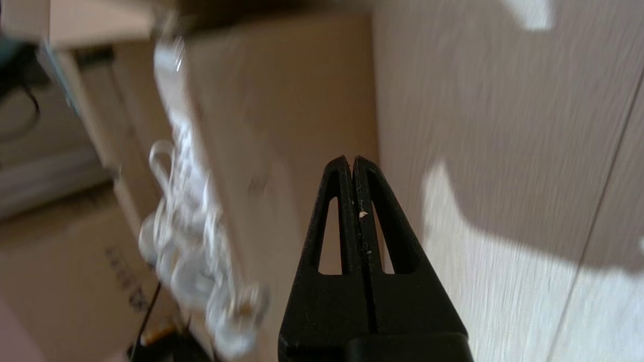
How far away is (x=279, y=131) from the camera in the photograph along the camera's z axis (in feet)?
0.626

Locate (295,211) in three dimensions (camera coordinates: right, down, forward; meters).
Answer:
(-0.016, 0.019, 0.214)

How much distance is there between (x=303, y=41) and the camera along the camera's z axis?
18.2 centimetres

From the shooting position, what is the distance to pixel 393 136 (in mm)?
246

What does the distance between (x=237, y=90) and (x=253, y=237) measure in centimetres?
8.5

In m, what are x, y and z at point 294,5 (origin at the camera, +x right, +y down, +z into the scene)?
(-0.019, -0.126, 0.251)

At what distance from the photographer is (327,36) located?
190 mm

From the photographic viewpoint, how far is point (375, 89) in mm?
231

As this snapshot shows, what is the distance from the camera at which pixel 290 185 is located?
0.207 meters

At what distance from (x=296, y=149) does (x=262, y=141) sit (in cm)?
2.2

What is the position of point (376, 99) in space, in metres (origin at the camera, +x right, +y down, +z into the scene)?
(0.037, -0.054, 0.236)

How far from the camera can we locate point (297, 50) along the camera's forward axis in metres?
0.181

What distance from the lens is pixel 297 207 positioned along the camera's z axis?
0.213m

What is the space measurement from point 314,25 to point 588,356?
0.840 feet

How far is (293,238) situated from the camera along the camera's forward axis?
0.721 feet

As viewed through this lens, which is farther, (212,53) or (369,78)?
(369,78)

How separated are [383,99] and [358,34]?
0.154 ft

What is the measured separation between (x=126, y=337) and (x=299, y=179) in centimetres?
131.2

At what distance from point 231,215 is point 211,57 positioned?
0.277 ft
